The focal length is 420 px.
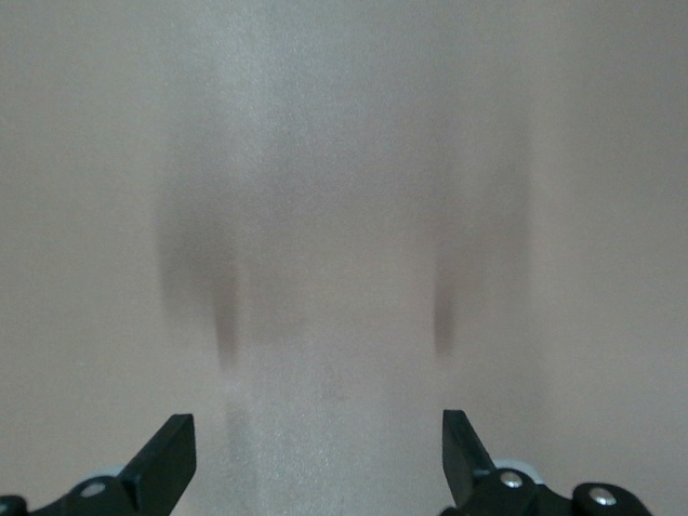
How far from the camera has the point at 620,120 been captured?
6.73 inches

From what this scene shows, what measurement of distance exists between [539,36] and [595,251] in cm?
9.1

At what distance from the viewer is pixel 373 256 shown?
17.2 centimetres

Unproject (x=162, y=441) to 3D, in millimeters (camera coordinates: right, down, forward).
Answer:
(-56, 57, 128)

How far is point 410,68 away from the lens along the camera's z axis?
16.7 cm

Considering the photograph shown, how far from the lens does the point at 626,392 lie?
0.583 ft

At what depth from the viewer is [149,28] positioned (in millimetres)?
165

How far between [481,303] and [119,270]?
15.0cm

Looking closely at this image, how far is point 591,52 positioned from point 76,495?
0.748ft

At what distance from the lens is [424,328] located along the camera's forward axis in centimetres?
17.5

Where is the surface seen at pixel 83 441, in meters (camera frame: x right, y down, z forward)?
(-0.109, 0.077, 0.174)

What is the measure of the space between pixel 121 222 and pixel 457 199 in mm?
136

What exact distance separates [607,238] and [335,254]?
0.114 meters

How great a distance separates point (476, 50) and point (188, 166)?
12.5 cm

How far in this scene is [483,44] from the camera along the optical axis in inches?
6.61

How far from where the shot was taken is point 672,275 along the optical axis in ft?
0.573

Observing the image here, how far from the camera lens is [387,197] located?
0.171m

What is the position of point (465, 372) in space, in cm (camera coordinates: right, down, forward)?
(5.1, 4.9, 17.6)
